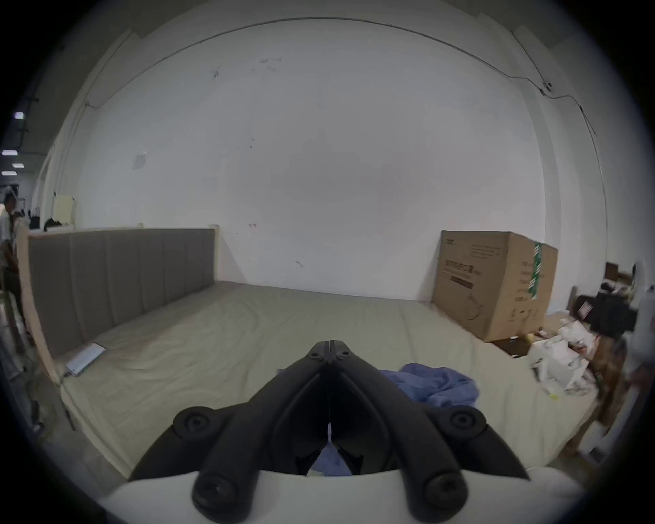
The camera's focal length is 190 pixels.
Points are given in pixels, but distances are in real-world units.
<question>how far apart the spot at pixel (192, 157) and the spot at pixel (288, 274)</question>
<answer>1.187 meters</answer>
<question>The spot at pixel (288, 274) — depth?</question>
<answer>1.220 meters</answer>
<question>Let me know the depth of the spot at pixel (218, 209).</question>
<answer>1.167 meters</answer>
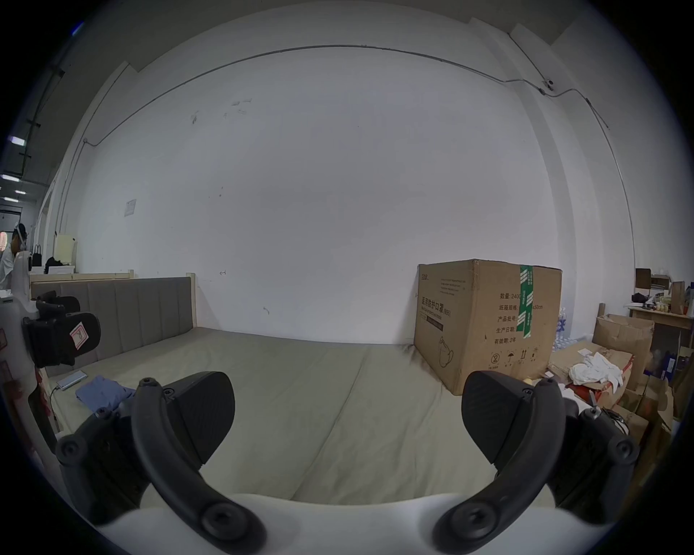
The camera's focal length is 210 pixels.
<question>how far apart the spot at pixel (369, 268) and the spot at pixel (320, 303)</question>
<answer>0.360 meters</answer>
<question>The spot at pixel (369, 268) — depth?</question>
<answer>1.200 meters</answer>
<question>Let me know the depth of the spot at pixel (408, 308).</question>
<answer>1.204 meters</answer>
